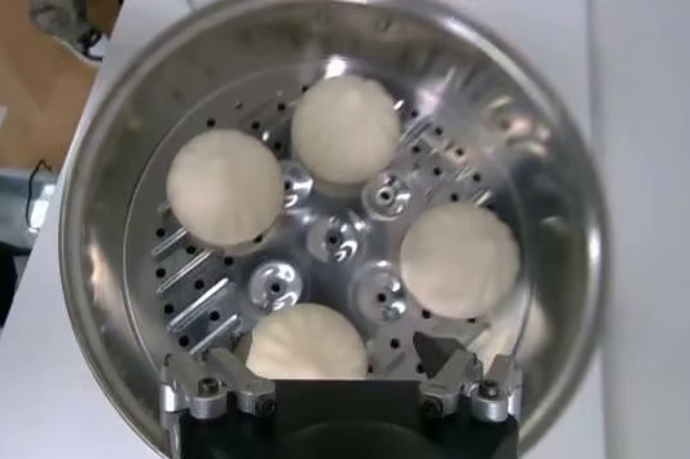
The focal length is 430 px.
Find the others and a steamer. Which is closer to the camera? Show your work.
Others: pixel (345, 127), depth ≈ 27.8 cm
Steamer: pixel (102, 193), depth ≈ 24.7 cm
Compare the depths: 24.7 < 27.8
Answer: steamer
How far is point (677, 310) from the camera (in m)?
0.374
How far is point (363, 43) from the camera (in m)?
0.303
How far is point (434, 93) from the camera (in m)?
0.313
